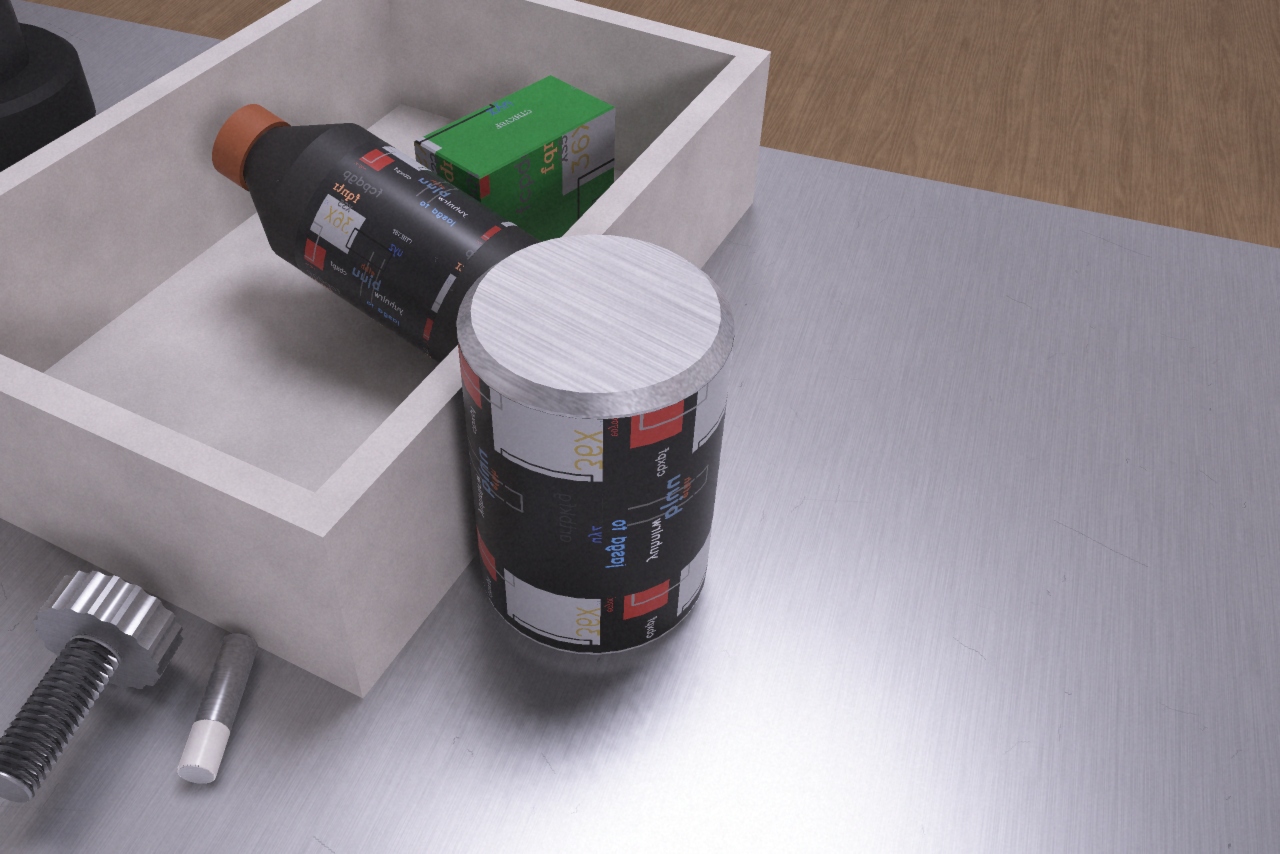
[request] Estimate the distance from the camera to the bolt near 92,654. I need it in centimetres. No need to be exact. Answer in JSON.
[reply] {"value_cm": 32}
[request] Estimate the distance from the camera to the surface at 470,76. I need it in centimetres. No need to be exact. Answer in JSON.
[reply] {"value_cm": 55}
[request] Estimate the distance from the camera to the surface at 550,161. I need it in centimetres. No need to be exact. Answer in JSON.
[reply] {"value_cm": 46}
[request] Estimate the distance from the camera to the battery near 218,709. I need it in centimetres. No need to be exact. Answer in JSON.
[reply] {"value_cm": 33}
